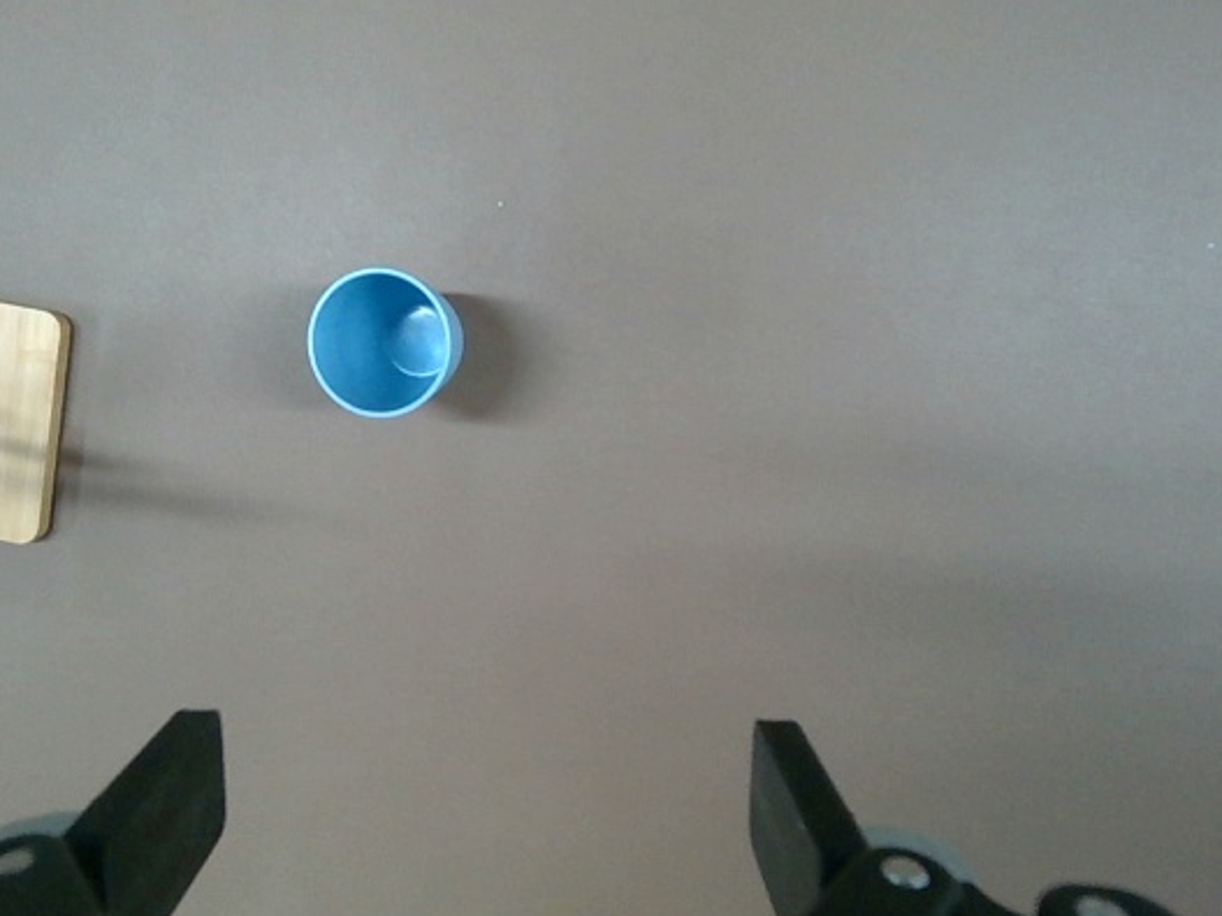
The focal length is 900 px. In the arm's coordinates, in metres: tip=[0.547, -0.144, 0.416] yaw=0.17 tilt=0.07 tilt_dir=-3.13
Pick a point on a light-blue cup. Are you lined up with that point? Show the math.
Light-blue cup: pixel (386, 339)
Going straight down, the gripper lands at: (578, 475)
Gap right in the picture ~ -0.123 m
Gap up in the picture ~ 0.090 m
Picture right, in the arm's axes = (cos(yaw), sin(yaw)) = (cos(0.17), sin(0.17)) = (0.986, 0.169)
Picture up, in the arm's axes = (-sin(yaw), cos(yaw)) = (-0.169, 0.986)
Move = gap right * picture right + gap up * picture up = -0.123 * (0.986, 0.169) + 0.090 * (-0.169, 0.986) = (-0.136, 0.068) m
New position = tip + move = (0.547, -0.144) + (-0.136, 0.068) = (0.411, -0.076) m
Distance to move = sqrt((-0.136)**2 + 0.068**2) = 0.152 m
Lined up (within 0.02 m)? 0.152 >= 0.02, so no
